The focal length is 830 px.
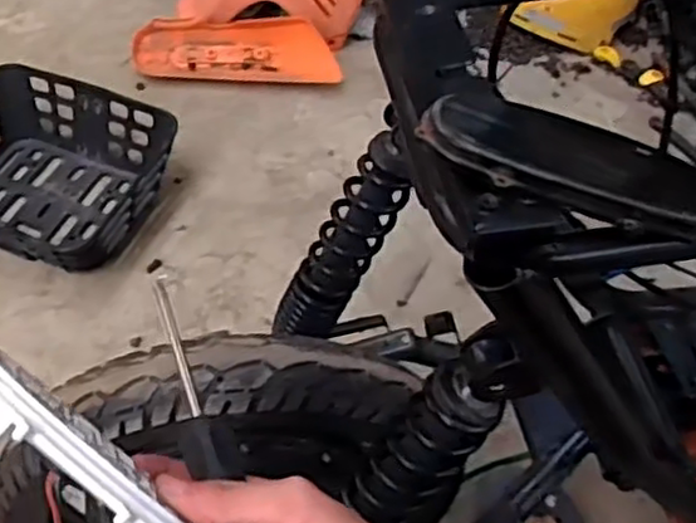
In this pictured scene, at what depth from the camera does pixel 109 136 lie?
118.8cm

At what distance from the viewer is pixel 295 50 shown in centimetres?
131.5

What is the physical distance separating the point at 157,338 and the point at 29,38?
0.69m

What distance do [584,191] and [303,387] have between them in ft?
0.96

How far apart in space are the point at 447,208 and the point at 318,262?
0.945ft

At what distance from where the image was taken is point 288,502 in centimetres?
37.1

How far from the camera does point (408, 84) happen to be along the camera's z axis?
16.89 inches

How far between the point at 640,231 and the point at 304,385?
29.3 centimetres

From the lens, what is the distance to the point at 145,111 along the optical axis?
3.731ft

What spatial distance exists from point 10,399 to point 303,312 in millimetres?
373

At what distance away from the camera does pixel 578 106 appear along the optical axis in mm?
1357

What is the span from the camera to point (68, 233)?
1127 millimetres

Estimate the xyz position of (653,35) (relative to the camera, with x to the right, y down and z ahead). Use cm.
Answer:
(52.1, -39.1, 143.7)

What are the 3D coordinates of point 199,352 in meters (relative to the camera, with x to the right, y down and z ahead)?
(-0.104, 0.062, 0.577)

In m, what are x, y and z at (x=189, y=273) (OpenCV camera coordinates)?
(-0.216, 0.014, 1.111)

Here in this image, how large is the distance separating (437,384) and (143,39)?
1.05m

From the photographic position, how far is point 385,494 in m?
0.52

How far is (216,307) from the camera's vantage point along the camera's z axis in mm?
1072
